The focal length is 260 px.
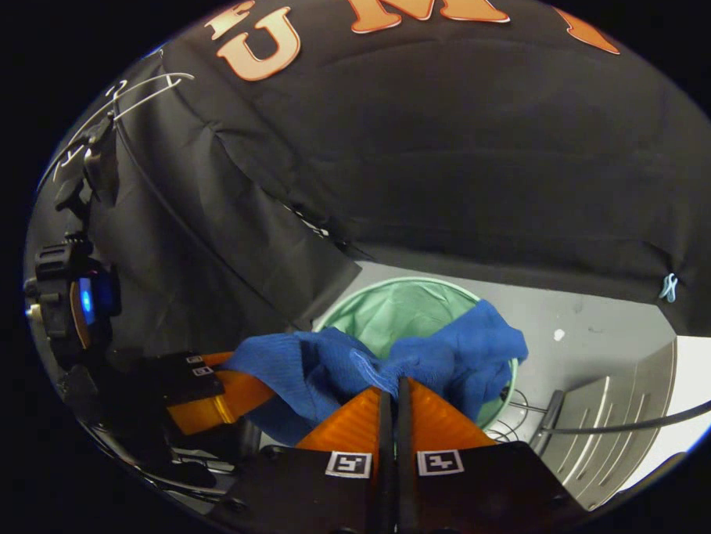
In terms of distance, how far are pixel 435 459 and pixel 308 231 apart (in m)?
1.078

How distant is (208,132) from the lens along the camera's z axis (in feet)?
2.438

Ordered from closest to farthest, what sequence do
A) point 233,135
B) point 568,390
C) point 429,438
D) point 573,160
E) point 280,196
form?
point 429,438 → point 573,160 → point 568,390 → point 233,135 → point 280,196

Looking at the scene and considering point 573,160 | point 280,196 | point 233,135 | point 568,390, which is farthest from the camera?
point 280,196

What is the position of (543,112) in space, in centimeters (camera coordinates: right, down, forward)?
(40.5, -41.9, 34.4)

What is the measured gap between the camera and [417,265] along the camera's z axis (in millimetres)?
1037

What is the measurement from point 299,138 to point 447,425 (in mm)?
909

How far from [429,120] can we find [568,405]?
97.2cm

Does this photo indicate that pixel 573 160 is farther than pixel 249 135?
No

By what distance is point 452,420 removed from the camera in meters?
0.089

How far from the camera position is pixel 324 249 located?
1121 mm

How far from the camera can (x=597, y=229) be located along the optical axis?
0.485 meters

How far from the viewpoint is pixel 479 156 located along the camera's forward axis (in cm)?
54.1

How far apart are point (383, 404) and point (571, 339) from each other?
89.7 cm

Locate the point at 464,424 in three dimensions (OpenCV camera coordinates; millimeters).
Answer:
(47, 81, 84)

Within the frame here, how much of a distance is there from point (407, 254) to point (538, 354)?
676 millimetres

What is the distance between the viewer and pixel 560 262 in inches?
26.20

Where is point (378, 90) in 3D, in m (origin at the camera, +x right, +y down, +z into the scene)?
(0.038, -0.511, 0.489)

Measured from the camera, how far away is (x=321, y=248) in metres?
1.117

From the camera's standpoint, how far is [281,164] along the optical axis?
34.89 inches

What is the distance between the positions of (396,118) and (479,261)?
0.644 meters

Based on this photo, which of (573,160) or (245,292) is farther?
(245,292)

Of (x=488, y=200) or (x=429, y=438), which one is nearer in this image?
(x=429, y=438)
